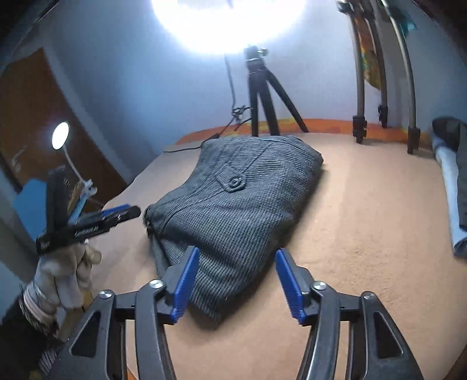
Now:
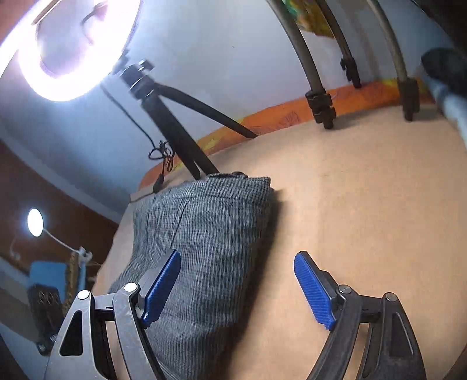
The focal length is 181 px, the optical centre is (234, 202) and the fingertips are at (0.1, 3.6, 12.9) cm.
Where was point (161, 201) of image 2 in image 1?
[244, 139]
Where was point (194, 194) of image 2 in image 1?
[278, 141]
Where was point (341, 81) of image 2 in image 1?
[375, 119]
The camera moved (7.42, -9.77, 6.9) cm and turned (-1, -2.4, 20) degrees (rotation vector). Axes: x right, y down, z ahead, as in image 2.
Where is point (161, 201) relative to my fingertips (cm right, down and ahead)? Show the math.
Match in image 1: (244, 139)
Lens distortion: small
Corrected for the turn = (244, 139) rotated by (1, 2.4, -20) degrees = (229, 135)
Disparity in x = 229 - 161 = 68 px
Pixels from centre = 229 - 234 = -5 px
Depth = (focal length × move right - pixels from centre × move ahead) / disparity = (181 × 7.42 - (-5) × 6.9) / 68 = (1343.02 - (-34.5)) / 68 = 1377.52 / 68 = 20.3 cm
Right of the camera ≈ -8.7 cm
Down from the camera ≈ -0.1 cm
Offset = (right, down, depth) - fingertips = (-8.7, -0.1, 20.3) - (0.1, 3.6, 12.9) = (-8.8, -3.7, 7.4) cm
Would closing now pinch that exact spot? no
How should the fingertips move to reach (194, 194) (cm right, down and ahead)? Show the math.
Match in image 1: (278, 141)
Lens distortion: too large to triangulate
Depth ≈ 16.7 cm
Right of the camera = (x - centre x) × depth / focal length = (194 - 234) × 16.7 / 181 = -3.7 cm
Down from the camera = (y - centre y) × depth / focal length = (194 - 202) × 16.7 / 181 = -0.7 cm
Offset = (right, down, depth) - fingertips = (-3.7, -0.7, 16.7) - (0.1, 3.6, 12.9) = (-3.8, -4.3, 3.8) cm
Would closing now pinch that exact spot? no
